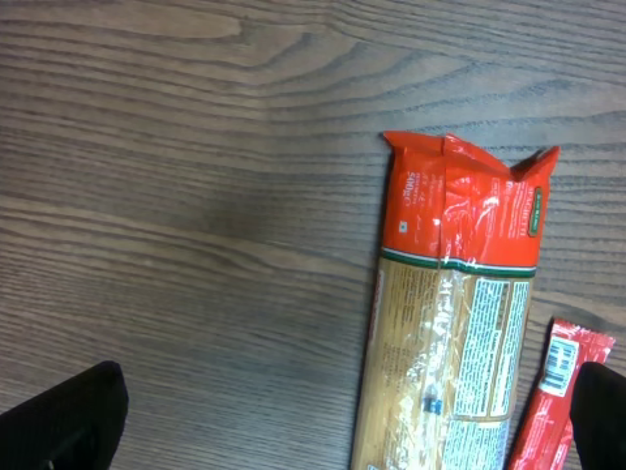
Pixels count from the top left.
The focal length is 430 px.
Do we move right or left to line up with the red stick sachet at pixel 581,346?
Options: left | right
right
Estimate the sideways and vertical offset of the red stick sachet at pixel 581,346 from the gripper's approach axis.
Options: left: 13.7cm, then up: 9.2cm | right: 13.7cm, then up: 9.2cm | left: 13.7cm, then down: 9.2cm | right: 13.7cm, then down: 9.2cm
right: 13.7cm, then down: 9.2cm
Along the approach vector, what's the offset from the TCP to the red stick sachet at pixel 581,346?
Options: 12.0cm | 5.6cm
12.0cm
